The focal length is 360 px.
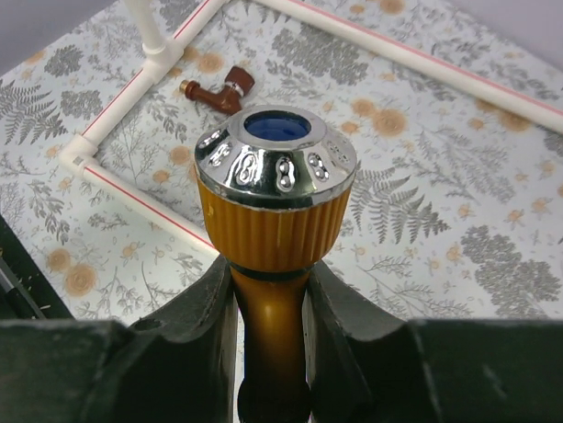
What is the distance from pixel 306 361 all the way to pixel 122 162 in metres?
0.450

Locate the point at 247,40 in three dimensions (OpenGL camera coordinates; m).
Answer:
(-0.052, 0.265, -0.555)

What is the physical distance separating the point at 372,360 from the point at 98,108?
1.883ft

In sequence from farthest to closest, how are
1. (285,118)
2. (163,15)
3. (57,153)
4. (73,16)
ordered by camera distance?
(73,16)
(163,15)
(57,153)
(285,118)

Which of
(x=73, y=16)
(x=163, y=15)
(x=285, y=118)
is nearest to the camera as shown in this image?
(x=285, y=118)

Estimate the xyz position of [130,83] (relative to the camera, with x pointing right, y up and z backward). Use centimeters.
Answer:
(-20.9, 17.8, -49.5)

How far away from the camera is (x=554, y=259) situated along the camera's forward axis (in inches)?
16.83

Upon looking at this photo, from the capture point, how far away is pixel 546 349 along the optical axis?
0.033m

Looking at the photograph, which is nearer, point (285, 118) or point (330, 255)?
point (285, 118)

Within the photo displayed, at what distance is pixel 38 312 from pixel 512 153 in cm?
63.3

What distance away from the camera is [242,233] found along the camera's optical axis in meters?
0.094

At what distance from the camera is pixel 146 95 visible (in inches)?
20.63

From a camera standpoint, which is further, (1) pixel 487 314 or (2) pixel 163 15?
(2) pixel 163 15

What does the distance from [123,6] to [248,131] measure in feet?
2.068

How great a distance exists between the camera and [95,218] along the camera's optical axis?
46.0 cm

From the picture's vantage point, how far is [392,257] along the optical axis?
434mm

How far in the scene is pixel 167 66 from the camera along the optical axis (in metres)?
0.521

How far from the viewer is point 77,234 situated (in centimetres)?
45.3

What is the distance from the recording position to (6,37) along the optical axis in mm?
568

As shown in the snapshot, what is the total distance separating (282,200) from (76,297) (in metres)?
0.433

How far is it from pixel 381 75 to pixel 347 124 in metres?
0.098

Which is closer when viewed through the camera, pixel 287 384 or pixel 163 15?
pixel 287 384

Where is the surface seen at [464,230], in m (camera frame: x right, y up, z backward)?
(0.225, -0.023, -0.443)
